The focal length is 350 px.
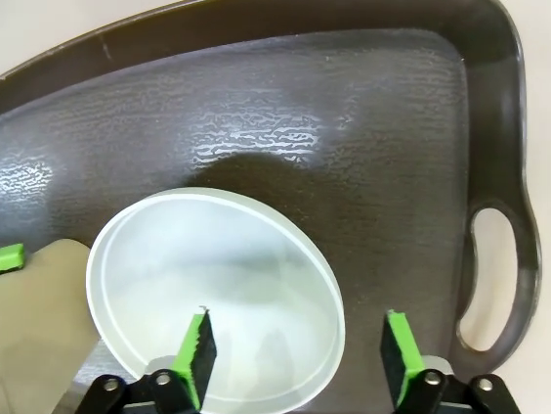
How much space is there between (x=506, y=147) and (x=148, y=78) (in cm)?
17.2

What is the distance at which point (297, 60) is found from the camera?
15.2cm

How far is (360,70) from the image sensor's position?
150 millimetres

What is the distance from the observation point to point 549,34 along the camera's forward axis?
0.125 m

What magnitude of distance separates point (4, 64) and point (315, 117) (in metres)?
0.206

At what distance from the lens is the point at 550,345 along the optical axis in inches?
7.10

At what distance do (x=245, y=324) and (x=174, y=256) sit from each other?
53 millimetres

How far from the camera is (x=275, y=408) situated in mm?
150

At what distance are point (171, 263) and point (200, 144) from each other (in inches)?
2.46

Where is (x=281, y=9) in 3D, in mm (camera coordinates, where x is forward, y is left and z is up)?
(132, -2, 82)

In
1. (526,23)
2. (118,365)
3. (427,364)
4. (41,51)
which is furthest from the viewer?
(118,365)

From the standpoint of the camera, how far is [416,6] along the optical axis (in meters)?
0.124

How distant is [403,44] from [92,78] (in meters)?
0.159

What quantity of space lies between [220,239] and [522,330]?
161mm

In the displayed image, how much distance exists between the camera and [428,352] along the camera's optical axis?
19.2 cm

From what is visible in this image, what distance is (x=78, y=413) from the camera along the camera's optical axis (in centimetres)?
7.9

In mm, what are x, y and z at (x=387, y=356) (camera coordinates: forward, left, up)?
(121, -42, -56)

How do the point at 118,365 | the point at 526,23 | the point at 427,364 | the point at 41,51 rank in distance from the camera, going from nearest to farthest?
the point at 427,364, the point at 526,23, the point at 41,51, the point at 118,365

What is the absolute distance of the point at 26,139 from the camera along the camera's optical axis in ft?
0.600

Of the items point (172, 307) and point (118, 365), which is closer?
point (172, 307)

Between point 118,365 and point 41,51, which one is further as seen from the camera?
point 118,365

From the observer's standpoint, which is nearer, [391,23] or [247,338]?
[391,23]

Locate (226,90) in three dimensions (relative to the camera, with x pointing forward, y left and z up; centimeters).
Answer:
(16.0, 2.3, 5.5)
